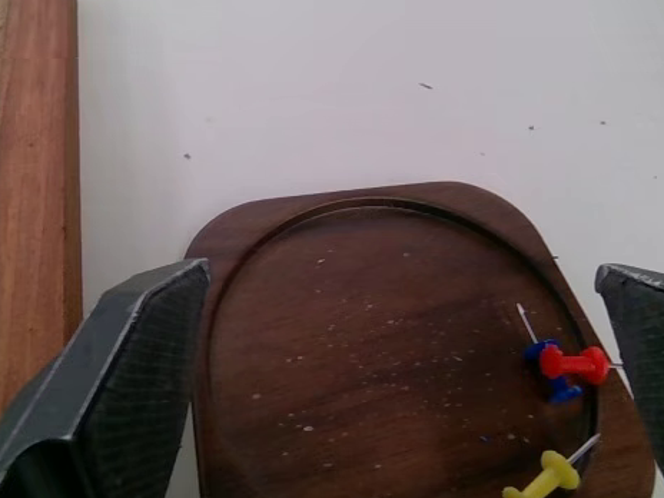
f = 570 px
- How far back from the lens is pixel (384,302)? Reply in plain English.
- 14.5 cm from the camera.
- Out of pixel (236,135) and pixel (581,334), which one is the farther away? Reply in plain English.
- Farther: pixel (236,135)
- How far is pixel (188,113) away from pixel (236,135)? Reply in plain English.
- It comes to 1.9 cm.
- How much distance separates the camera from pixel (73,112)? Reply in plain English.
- That's 16.6 cm.
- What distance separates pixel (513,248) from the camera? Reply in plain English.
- It's 16.0 cm away.
